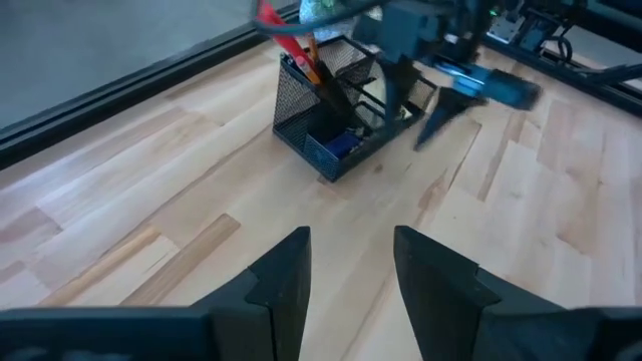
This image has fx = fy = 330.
How far should the hand move laterally to line up with the organizer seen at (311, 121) (m)? Return JSON. Use signs: + is right.
Answer: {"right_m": -0.025}
How much distance separates the camera from the organizer (m)? Return JSON.
Answer: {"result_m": 0.376}
